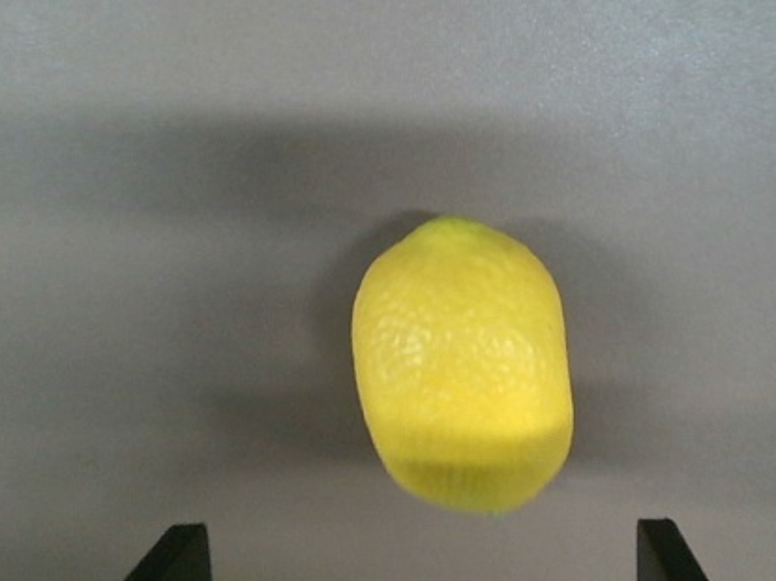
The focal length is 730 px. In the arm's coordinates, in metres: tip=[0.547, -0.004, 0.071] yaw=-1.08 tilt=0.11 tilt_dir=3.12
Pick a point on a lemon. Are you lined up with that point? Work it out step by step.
Lemon: pixel (458, 319)
Where the gripper would land: (434, 484)
Error right in the picture ≈ 0.006 m
Error up in the picture ≈ 0.042 m
Picture right, in the arm's axes = (cos(yaw), sin(yaw)) = (cos(-1.08), sin(-1.08)) = (0.471, -0.882)
Picture up, in the arm's axes = (-sin(yaw), cos(yaw)) = (0.882, 0.471)
Move = error right · picture right + error up · picture up = 0.006 · (0.471, -0.882) + 0.042 · (0.882, 0.471) = (0.040, 0.014) m
Target = tip + move = (0.547, -0.004) + (0.040, 0.014) = (0.587, 0.010) m
Length of the move = √(0.040² + 0.014²) = 0.042 m
Lined up (within 0.02 m)? 0.042 ≥ 0.02, so no
